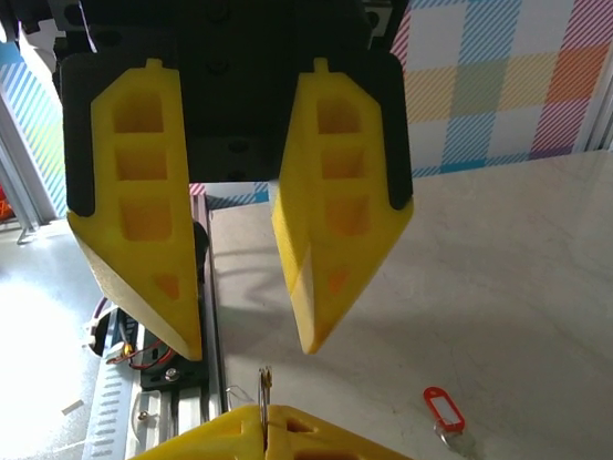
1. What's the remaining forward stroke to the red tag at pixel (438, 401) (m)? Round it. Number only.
0.24
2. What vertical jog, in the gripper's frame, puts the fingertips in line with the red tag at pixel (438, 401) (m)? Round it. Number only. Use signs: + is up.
-0.21
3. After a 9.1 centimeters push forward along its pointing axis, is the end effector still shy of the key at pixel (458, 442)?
yes
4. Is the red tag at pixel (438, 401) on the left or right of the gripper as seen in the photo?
right
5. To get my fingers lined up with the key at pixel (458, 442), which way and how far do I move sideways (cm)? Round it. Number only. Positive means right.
17
